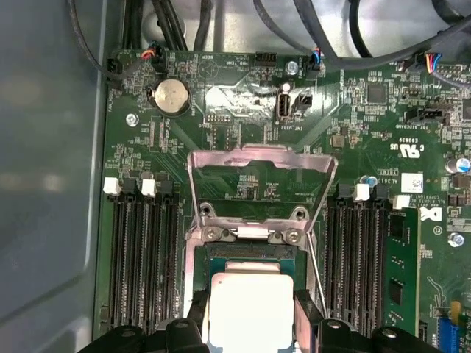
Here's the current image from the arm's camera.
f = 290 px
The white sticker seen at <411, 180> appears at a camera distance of 17 cm.
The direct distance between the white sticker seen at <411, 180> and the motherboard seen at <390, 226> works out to 3 cm.
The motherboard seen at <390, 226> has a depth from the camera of 16 cm.
